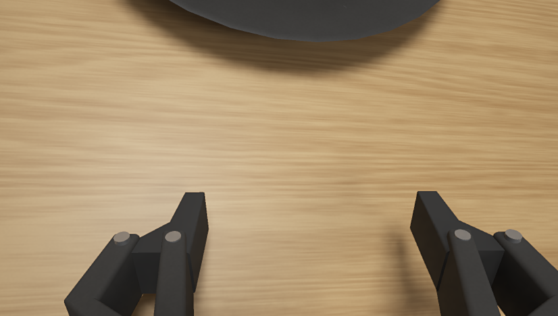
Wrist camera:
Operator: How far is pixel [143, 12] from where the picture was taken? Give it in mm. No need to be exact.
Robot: 183mm
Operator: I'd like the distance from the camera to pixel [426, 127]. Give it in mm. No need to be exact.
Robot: 196mm
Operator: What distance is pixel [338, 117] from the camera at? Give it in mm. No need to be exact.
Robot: 187mm
